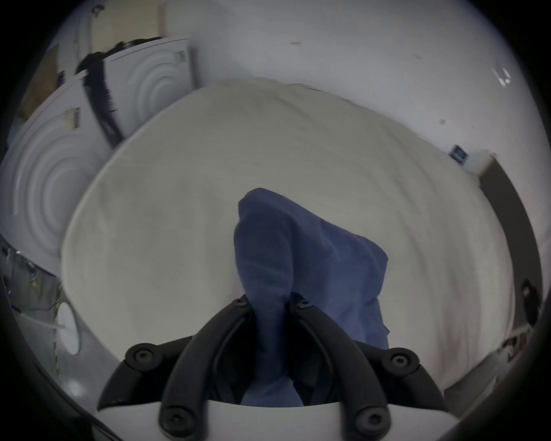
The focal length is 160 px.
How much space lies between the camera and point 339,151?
354mm

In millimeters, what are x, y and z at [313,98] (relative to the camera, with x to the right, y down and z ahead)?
(163, -534, 571)

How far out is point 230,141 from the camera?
1.114ft

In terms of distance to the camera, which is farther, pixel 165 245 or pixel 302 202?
pixel 302 202

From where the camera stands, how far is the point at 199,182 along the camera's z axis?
10.82 inches

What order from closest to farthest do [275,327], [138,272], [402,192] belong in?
1. [275,327]
2. [138,272]
3. [402,192]

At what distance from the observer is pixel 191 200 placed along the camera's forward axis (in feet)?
0.838

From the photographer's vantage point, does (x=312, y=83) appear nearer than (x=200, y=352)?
No

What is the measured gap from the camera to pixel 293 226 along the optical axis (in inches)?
4.99

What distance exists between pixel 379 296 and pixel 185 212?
13.27 inches

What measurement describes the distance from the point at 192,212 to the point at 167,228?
50 millimetres

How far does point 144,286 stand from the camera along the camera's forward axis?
17.9 centimetres

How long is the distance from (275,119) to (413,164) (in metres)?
0.486

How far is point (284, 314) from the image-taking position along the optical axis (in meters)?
0.089

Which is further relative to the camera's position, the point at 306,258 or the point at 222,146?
the point at 222,146

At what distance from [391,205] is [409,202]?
7.7cm

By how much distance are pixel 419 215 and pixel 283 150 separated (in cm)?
34.9

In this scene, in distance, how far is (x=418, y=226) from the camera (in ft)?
0.884

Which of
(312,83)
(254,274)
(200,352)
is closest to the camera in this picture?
(200,352)

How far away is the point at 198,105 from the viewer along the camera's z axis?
1.483 feet

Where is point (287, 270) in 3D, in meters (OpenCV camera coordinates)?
(0.009, 0.034, 0.112)

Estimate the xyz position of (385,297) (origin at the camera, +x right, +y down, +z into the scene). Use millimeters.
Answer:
(171, 118, 201)

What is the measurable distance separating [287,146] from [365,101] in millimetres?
792
